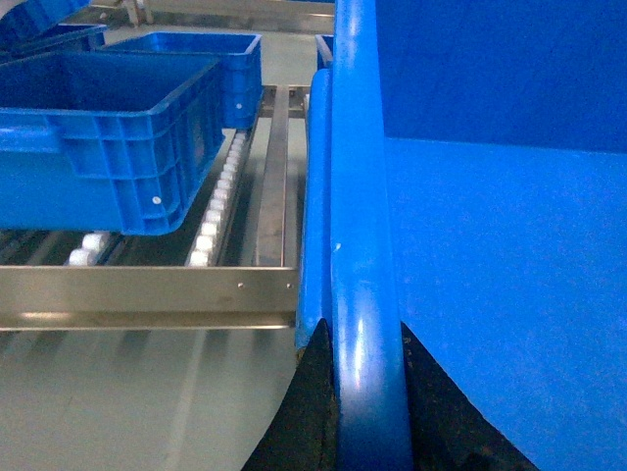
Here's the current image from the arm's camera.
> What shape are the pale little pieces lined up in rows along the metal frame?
They look like small, rounded rollers or wheels.
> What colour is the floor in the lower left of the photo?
The floor there is a dull grey.
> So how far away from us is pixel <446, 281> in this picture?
Approximately 26.6 cm.
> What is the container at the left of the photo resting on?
It is resting on a metal conveyor-like frame with rows of small rollers.
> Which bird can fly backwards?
The hummingbird
